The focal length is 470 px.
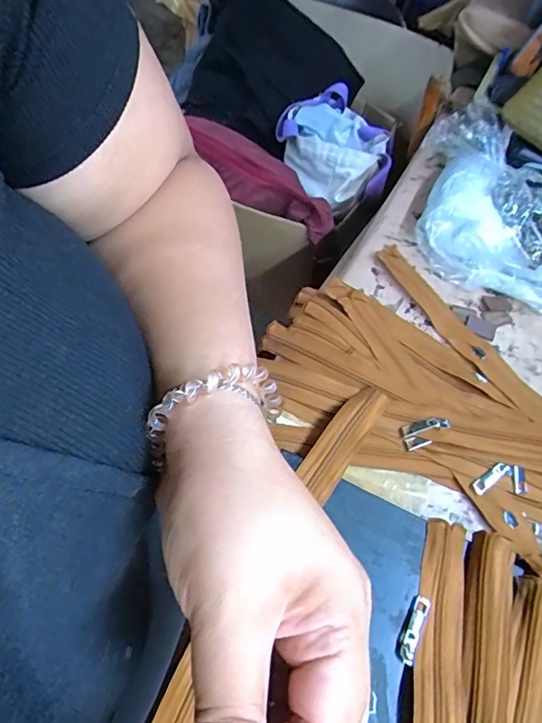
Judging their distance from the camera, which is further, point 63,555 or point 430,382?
point 430,382

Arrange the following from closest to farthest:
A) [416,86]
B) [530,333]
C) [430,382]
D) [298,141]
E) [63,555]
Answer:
[63,555] < [430,382] < [530,333] < [298,141] < [416,86]

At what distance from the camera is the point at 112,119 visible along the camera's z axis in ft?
0.658

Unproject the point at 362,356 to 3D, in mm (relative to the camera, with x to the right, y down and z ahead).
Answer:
(84, -5, 432)

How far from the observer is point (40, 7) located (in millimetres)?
158

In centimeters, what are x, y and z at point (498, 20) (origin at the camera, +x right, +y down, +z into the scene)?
(33.0, -49.4, 68.6)

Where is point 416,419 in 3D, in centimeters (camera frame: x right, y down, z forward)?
(12.6, 5.0, 41.0)

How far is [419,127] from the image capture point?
2.380 feet

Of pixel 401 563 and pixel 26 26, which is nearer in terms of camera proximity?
pixel 26 26

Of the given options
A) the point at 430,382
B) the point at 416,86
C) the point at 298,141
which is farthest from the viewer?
the point at 416,86

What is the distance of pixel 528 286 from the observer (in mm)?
495

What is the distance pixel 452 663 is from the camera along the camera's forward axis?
304mm

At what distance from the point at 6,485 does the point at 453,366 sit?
40.2 cm

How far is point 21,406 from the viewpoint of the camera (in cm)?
14.7

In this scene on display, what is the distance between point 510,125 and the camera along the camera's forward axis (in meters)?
0.555

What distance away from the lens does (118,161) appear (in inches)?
8.43

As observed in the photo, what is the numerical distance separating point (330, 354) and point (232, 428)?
259 millimetres

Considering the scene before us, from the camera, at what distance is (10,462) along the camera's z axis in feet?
0.454

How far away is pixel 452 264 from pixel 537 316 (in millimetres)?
105

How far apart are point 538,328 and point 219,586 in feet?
1.542

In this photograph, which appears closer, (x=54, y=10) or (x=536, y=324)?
(x=54, y=10)

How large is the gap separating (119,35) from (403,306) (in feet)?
1.174

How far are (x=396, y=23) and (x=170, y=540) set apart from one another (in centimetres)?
98.6
